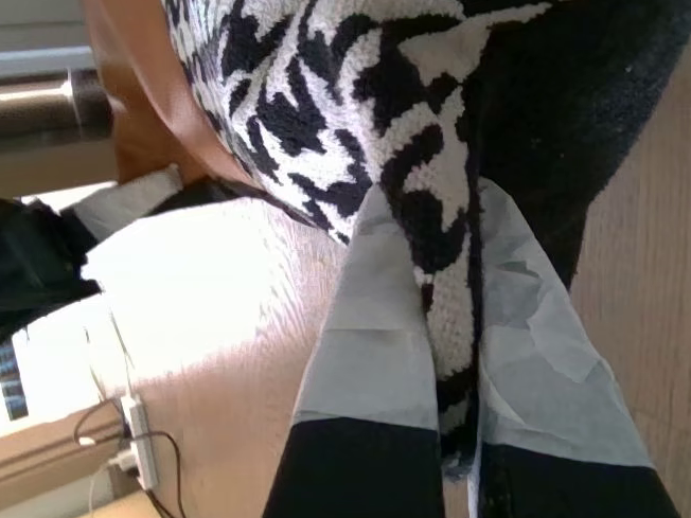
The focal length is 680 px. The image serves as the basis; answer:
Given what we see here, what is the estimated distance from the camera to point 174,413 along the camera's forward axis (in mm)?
1338

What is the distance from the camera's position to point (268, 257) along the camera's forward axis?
80.1cm

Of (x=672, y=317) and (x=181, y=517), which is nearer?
(x=672, y=317)

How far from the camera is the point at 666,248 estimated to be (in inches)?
14.63

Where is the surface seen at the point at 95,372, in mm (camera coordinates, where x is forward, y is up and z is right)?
(1935, -312, -688)

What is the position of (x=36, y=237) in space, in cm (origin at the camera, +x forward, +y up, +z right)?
(38.9, 1.2, -17.2)

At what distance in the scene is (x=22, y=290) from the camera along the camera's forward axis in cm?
39.5

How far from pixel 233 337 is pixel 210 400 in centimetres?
20.7

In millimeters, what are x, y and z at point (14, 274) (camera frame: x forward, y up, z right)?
(392, -9, -185)

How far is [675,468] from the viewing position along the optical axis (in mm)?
403

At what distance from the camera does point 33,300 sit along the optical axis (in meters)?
0.396

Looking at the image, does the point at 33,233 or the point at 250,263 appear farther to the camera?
the point at 250,263

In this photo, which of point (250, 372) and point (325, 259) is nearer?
point (325, 259)

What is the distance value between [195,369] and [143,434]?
49.7cm

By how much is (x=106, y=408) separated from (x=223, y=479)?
2.298 feet

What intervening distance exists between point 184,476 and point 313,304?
815mm

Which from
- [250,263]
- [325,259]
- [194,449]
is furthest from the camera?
[194,449]

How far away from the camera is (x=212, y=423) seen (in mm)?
1141

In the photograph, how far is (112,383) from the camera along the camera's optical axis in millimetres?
1766

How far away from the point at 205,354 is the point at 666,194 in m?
0.841

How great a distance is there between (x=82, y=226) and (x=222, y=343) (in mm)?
624

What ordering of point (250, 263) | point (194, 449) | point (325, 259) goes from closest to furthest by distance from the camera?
point (325, 259) → point (250, 263) → point (194, 449)

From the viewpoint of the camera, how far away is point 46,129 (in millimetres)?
690
